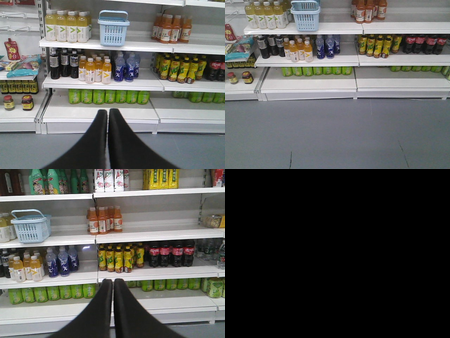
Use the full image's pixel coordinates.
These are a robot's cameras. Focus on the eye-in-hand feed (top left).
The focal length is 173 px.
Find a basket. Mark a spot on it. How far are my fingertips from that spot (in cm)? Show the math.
Where the fingertips would meet: at (108, 121), depth: about 12.0 cm
Basket: at (113, 27), depth: about 105.8 cm
Ahead = object depth - fingertip depth = 105.8 - 12.0 = 93.8 cm
Right of the fingertips: about 3.2 cm
Down from the fingertips: about -33.7 cm
Total distance = sqrt(ahead^2 + right^2 + down^2) = sqrt(93.8^2 + 3.2^2 + (-33.7)^2) = 99.7 cm
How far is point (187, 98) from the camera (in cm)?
166.6
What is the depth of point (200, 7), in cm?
141.5
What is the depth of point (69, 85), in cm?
125.0
